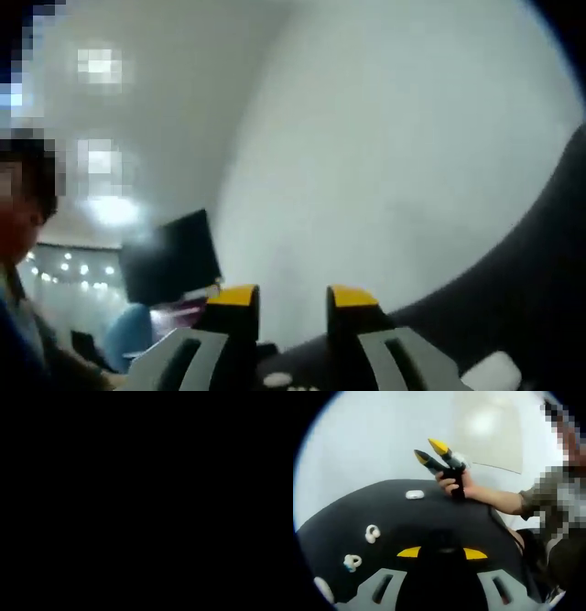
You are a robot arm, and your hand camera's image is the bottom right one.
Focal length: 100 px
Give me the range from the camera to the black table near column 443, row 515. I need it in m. Somewhere near 0.215 m.
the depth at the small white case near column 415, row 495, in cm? 29.5 cm or so.
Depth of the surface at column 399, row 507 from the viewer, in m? The camera is 0.235 m from the surface at column 399, row 507.
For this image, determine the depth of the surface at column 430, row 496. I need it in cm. It's about 33.4 cm away.
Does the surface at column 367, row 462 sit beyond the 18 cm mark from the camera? Yep.
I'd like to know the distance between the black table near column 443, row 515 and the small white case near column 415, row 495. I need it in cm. About 12.9 cm apart.
